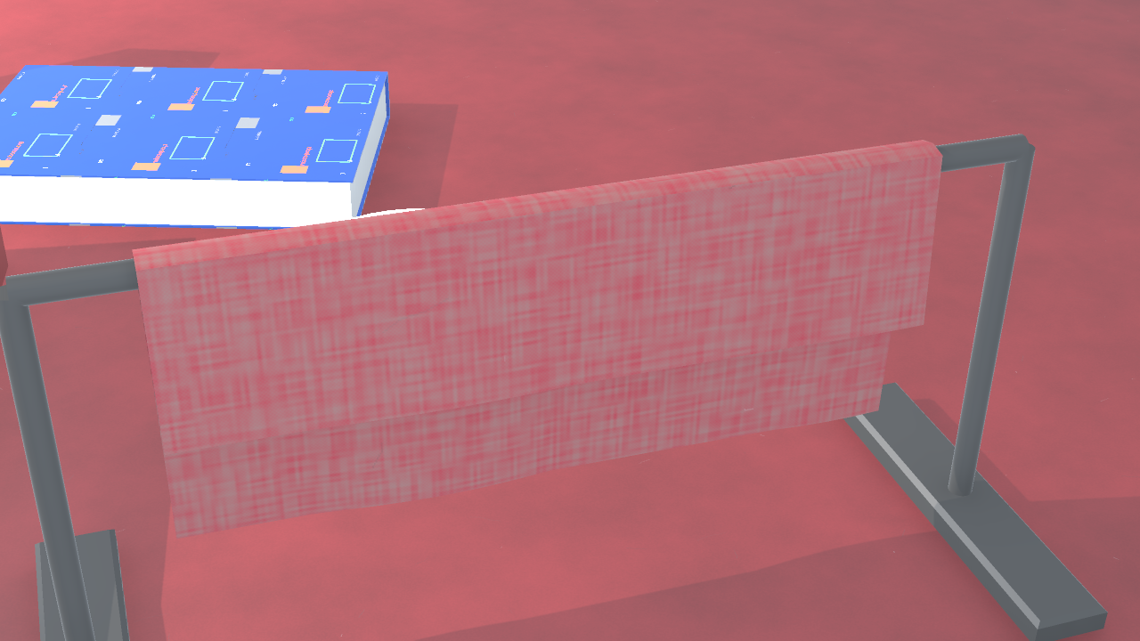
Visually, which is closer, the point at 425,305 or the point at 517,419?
the point at 425,305

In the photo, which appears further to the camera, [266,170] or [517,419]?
[266,170]

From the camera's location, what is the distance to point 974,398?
599mm

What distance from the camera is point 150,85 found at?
0.929 m

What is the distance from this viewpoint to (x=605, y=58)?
1056 millimetres

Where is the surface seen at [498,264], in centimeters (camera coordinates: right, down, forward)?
(-2.3, -1.8, 49.3)

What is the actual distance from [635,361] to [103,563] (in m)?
0.220

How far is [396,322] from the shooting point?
49.1 centimetres

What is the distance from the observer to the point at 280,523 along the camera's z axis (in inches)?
24.51

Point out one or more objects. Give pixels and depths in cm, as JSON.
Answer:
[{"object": "book", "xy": [189, 146], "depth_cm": 85.6}]

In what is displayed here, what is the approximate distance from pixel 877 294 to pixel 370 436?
0.611ft

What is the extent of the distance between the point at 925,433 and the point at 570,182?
1.001 ft

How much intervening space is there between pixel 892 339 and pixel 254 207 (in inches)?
13.61

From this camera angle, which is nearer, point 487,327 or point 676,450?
point 487,327

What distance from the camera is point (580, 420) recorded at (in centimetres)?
56.1

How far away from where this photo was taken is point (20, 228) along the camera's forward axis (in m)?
0.835

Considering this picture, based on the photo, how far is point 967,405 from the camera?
603 mm

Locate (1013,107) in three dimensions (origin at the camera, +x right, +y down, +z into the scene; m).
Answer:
(0.286, -0.138, 0.992)
